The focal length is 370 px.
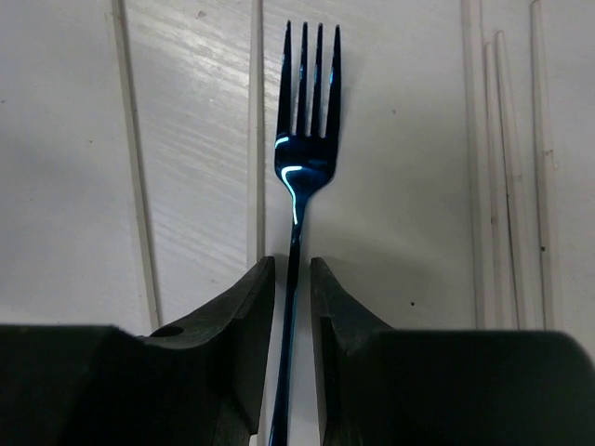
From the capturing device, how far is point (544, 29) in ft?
0.404

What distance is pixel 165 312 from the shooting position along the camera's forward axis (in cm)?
16.2

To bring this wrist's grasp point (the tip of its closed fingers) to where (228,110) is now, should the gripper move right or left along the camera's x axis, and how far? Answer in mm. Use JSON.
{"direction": "left", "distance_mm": 24}

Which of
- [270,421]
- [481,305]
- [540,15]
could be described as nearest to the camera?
[540,15]

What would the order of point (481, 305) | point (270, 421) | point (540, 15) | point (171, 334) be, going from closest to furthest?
point (171, 334), point (540, 15), point (481, 305), point (270, 421)

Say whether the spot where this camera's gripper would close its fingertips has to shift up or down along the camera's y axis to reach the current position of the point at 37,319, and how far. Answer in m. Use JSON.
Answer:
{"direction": "down", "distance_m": 0.028}

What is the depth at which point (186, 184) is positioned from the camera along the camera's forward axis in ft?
0.485

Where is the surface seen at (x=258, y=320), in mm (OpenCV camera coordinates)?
(-12, 25, 93)

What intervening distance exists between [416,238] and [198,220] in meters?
0.088

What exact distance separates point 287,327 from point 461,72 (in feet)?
0.396

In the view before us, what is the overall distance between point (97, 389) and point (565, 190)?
157mm

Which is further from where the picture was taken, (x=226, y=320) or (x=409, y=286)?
(x=409, y=286)

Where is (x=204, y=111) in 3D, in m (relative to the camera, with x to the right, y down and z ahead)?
(-0.039, -0.042, 0.140)

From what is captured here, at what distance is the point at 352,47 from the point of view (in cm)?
13.0

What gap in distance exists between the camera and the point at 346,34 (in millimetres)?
129

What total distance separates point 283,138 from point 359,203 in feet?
0.127

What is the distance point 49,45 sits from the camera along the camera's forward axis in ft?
0.460

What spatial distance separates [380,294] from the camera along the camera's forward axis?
151 millimetres

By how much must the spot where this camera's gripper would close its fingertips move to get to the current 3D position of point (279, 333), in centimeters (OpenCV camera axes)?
(-0.6, 3.0, 1.0)

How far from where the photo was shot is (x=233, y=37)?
13.3cm

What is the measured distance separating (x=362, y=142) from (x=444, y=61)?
0.040m

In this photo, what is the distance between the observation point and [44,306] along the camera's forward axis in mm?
168

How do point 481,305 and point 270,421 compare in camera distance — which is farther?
point 270,421

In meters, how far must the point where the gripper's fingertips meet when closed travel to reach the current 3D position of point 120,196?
0.077

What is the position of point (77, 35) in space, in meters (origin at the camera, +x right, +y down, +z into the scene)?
(-0.088, -0.071, 0.138)

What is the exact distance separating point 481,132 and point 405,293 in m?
0.068

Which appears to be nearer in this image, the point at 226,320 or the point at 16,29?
the point at 226,320
